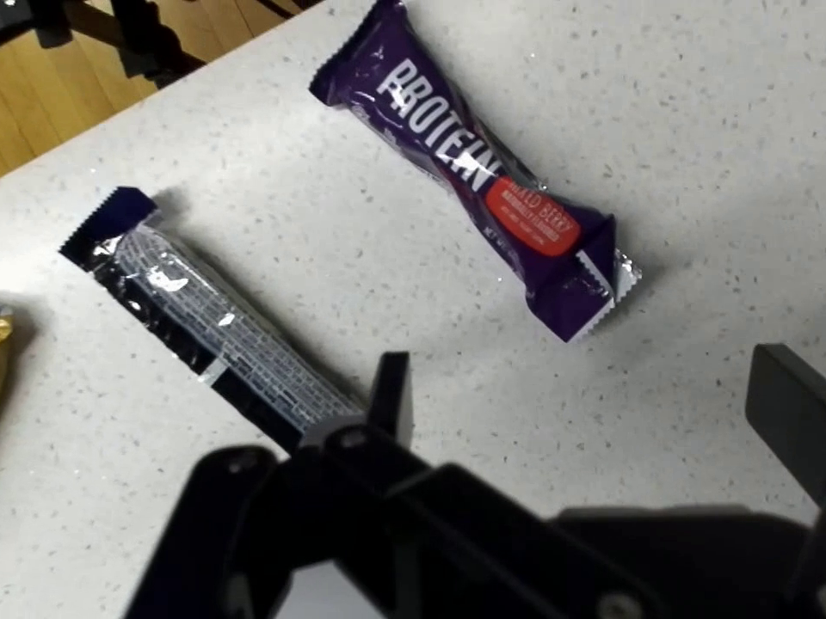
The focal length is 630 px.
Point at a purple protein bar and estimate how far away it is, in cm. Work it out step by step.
Pixel: (458, 162)
Endpoints: (348, 39), (615, 305)
Size in the image = √((615 - 348)² + (305 - 39)²) = 377 px
Actual size ≈ 14.5 cm
Depth = focal length × actual size / size in the image = 630 × 14.5 / 377 = 24.2 cm
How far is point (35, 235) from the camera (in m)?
0.278
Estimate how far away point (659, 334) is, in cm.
26.7
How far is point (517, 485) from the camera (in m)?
0.283
